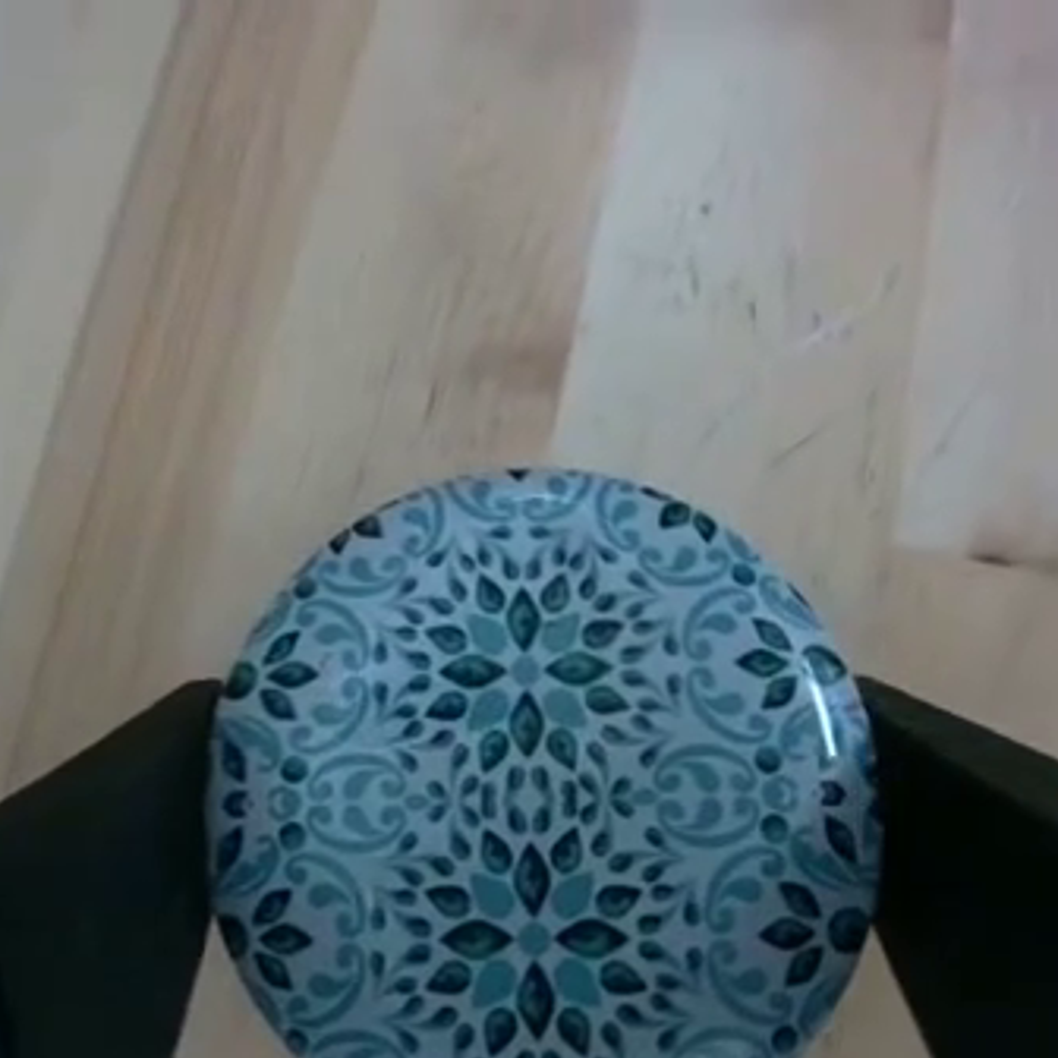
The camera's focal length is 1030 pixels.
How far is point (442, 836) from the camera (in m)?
0.09
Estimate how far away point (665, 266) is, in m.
0.14
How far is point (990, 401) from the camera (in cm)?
13.4
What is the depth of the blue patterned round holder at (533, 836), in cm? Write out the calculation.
Actual size ≈ 5.8 cm
Edge pixels: (206, 801), (876, 801)
Size in pixels = 876 - 206 = 670 px
Depth = focal length * actual size / size in pixels = 1030 * 5.8 / 670 = 8.9 cm
